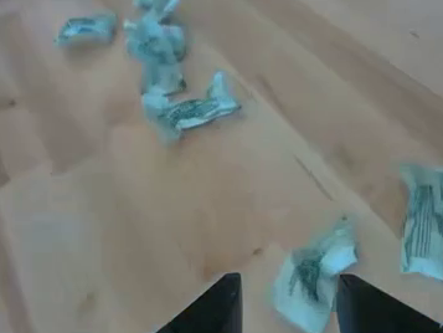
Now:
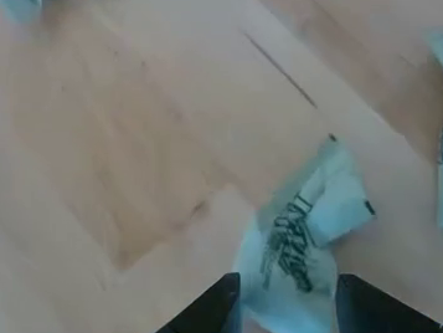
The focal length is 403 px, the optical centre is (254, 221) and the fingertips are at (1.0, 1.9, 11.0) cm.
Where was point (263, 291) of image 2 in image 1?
[288, 297]
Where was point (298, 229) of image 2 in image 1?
[315, 265]
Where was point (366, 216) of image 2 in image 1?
[354, 260]
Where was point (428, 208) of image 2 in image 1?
[395, 261]
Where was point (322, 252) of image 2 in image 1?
[327, 280]
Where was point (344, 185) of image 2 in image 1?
[344, 243]
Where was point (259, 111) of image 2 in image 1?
[300, 200]
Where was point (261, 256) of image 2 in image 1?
[290, 275]
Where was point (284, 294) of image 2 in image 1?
[301, 299]
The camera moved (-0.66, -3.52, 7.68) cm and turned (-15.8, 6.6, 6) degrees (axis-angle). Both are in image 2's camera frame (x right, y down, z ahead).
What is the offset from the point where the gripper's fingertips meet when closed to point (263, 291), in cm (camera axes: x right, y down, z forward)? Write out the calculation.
Match in image 1: (288, 297)
Lens distortion: small
Without the rotation = (288, 297) rotated by (15.8, -6.6, -6) degrees = (243, 183)
Disparity in y = 183 - 291 = -108 px
Pixels from centre = 183 - 221 = -38 px
Depth = (focal length * move down - pixels from centre * move ahead) / disparity = (403 * (-3.52) - (-38) * 7.68) / (-108) = (-1418.56 - (-291.84)) / (-108) = -1126.72 / (-108) = 10.4 cm
Right of the camera = (x - centre x) * depth / focal length = (263 - 254) * 10.4 / 403 = 0.2 cm
Down from the camera = (y - centre y) * depth / focal length = (291 - 221) * 10.4 / 403 = 1.8 cm
Offset = (right, down, depth) - fingertips = (0.2, 1.8, 10.4) - (1.0, 1.9, 11.0) = (-0.8, -0.1, -0.6) cm
Would closing now pinch that exact spot? yes
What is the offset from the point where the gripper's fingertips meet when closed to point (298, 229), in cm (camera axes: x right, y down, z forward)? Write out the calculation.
Match in image 1: (315, 265)
Lens distortion: small
Without the rotation = (315, 265) rotated by (15.8, -6.6, -6) degrees = (267, 149)
Disparity in y = 149 - 229 = -80 px
Pixels from centre = 149 - 221 = -72 px
Depth = (focal length * move down - pixels from centre * move ahead) / disparity = (403 * (-3.52) - (-72) * 7.68) / (-80) = (-1418.56 - (-552.96)) / (-80) = -865.6 / (-80) = 10.8 cm
Right of the camera = (x - centre x) * depth / focal length = (298 - 254) * 10.8 / 403 = 1.2 cm
Down from the camera = (y - centre y) * depth / focal length = (229 - 221) * 10.8 / 403 = 0.2 cm
Offset = (right, down, depth) - fingertips = (1.2, 0.2, 10.8) - (1.0, 1.9, 11.0) = (0.2, -1.7, -0.2) cm
Would closing now pinch that exact spot? maybe
